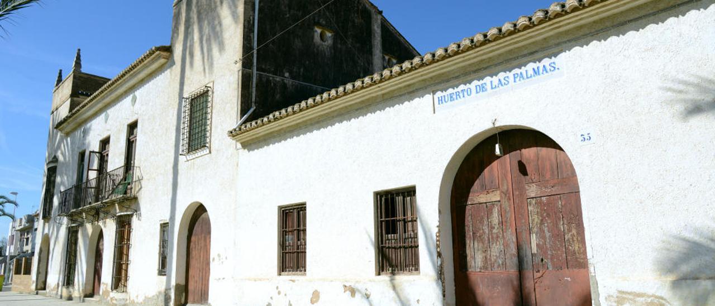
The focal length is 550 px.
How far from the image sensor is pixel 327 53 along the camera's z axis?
13.8 metres

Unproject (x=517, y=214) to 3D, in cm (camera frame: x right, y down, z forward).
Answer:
(207, 79, 709)

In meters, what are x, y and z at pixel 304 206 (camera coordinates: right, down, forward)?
(-0.96, 0.98, 10.00)

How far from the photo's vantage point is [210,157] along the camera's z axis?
12.6 m

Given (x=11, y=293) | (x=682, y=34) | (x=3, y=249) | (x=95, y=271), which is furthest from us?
(x=3, y=249)

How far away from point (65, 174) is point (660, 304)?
2204cm

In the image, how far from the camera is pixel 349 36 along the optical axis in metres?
14.6

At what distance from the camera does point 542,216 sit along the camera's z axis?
682 cm

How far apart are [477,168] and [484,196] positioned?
41 centimetres

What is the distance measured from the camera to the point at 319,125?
990 centimetres

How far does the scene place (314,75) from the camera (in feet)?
44.1

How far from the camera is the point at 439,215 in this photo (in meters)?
7.61

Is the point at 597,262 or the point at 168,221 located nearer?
the point at 597,262

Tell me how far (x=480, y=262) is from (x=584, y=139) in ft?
7.37

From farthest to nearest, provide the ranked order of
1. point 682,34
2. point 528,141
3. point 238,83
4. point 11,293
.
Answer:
point 11,293 > point 238,83 > point 528,141 > point 682,34

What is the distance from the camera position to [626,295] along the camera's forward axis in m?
5.68

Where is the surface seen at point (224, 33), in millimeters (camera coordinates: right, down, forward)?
(-3167, -2847, 13102)

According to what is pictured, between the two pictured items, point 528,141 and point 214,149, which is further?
point 214,149

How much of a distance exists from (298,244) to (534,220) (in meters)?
4.67

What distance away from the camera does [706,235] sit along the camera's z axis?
17.2ft

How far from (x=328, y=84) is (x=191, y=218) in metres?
4.72

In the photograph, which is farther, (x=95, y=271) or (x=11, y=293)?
(x=11, y=293)

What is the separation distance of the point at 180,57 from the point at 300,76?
3.75 meters
